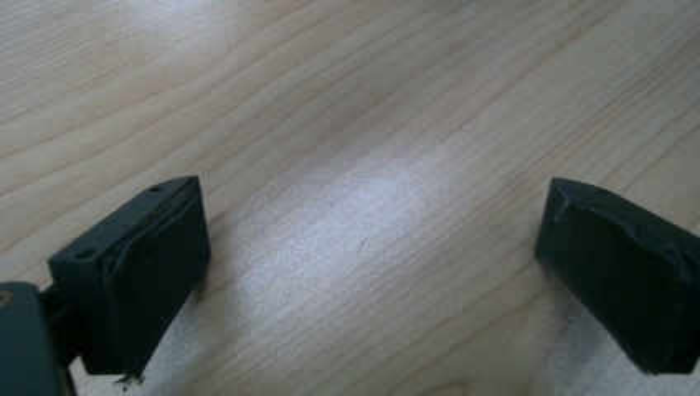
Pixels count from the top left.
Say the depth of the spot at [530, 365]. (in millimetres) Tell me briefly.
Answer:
Along the camera's viewing axis, the spot at [530, 365] is 89 millimetres out.
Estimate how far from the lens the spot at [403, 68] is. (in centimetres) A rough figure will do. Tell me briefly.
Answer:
The spot at [403, 68] lies at roughly 13 centimetres from the camera.
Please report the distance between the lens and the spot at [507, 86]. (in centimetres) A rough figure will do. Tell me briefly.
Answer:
Along the camera's viewing axis, the spot at [507, 86] is 12 centimetres out.
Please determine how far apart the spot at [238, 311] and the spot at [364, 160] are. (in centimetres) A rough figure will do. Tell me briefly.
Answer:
The spot at [238, 311] and the spot at [364, 160] sit about 6 centimetres from each other.
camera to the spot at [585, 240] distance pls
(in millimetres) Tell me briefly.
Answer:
The spot at [585, 240] has a depth from the camera of 70 millimetres.
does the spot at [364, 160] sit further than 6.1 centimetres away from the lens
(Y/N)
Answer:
Y
